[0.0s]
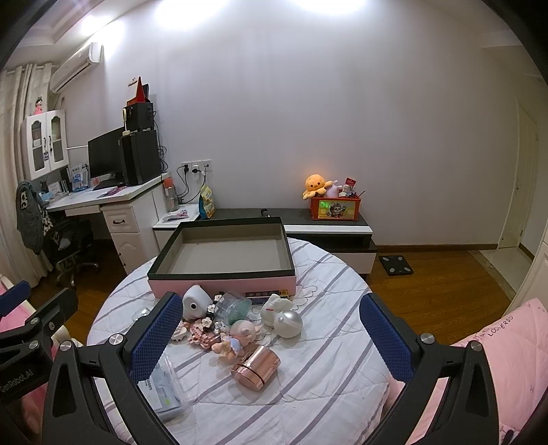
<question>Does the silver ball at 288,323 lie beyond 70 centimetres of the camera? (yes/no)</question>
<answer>No</answer>
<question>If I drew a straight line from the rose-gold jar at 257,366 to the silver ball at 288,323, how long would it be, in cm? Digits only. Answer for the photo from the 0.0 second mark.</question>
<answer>8.2</answer>
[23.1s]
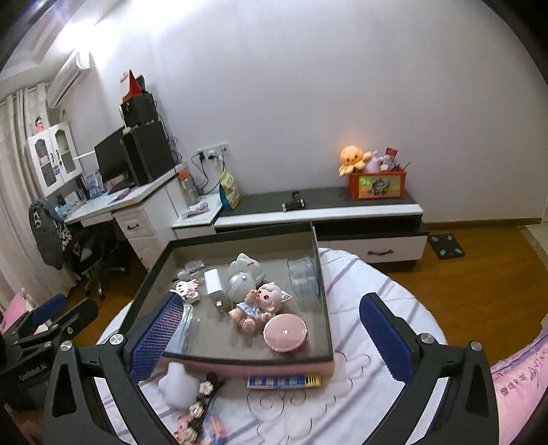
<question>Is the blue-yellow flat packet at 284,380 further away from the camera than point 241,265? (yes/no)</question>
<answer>No</answer>
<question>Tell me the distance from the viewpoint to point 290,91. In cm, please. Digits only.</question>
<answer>101.9</answer>
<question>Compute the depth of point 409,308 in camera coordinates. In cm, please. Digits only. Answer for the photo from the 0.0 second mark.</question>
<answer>112.5</answer>
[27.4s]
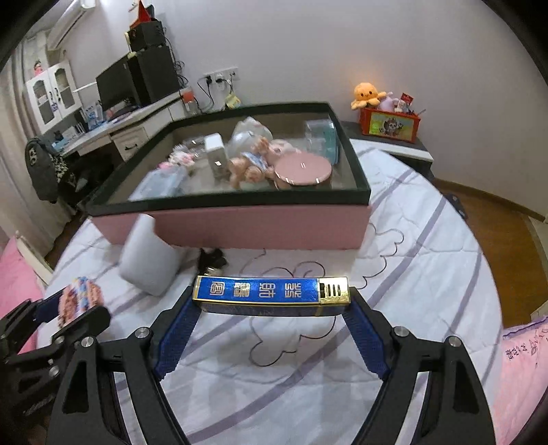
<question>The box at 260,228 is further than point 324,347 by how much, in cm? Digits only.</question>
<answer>4.0</answer>
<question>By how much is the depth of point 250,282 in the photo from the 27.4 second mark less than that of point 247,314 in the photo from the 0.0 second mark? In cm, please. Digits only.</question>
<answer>23.8</answer>
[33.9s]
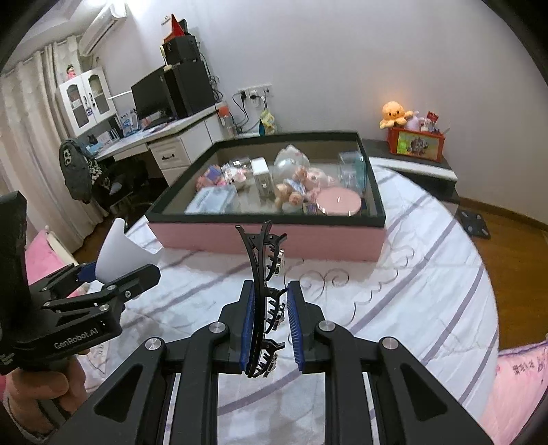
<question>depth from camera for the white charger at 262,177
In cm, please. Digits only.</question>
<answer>28.9</answer>
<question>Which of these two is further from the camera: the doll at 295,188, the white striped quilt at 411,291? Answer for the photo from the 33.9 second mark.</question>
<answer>doll</answer>
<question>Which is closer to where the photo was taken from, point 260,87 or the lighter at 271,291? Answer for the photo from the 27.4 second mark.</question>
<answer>lighter at 271,291</answer>
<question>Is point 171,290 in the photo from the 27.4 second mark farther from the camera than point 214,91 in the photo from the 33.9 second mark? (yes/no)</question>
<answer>No</answer>
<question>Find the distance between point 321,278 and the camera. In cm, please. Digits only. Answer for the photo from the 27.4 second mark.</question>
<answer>9.4</answer>
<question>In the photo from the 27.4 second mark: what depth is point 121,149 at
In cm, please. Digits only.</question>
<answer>97.6</answer>
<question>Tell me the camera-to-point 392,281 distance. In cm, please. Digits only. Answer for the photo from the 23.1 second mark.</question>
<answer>27.5</answer>
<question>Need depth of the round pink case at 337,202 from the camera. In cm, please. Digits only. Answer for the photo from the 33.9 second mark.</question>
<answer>19.0</answer>
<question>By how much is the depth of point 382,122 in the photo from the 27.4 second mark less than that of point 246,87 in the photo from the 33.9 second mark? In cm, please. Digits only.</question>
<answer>29.1</answer>
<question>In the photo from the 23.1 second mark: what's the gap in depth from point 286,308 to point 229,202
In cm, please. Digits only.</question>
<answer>101.5</answer>
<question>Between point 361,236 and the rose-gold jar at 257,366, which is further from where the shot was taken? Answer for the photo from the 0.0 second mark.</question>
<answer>point 361,236</answer>
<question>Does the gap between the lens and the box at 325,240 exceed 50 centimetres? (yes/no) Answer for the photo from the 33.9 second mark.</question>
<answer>No</answer>
